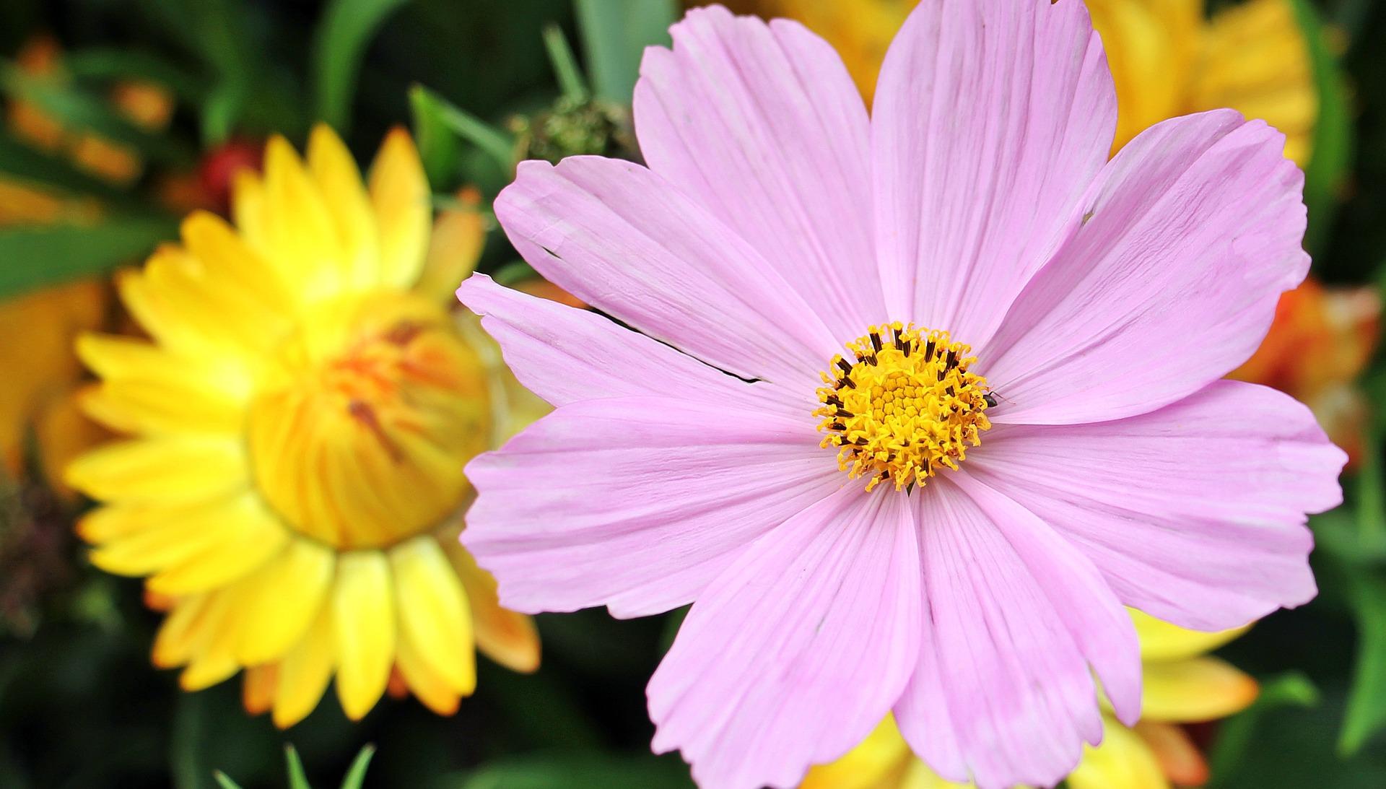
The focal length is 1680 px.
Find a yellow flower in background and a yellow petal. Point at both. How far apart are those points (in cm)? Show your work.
Yellow flower in background: pixel (305, 442), depth: about 15.4 cm
Yellow petal: pixel (161, 469), depth: about 16.7 cm
Gap across the image: about 1.8 cm
Depth gap = 16.7 - 15.4 = 1.3 cm
Distance = sqrt(gap across the image^2 + depth gap^2) = sqrt(1.8^2 + 1.3^2) = 2.2 cm
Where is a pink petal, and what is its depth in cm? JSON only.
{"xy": [1181, 498], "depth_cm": 12.8}
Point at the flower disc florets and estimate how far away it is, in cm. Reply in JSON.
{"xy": [902, 405], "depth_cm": 14.2}
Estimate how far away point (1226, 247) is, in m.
0.126
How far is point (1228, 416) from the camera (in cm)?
12.7
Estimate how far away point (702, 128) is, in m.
0.136
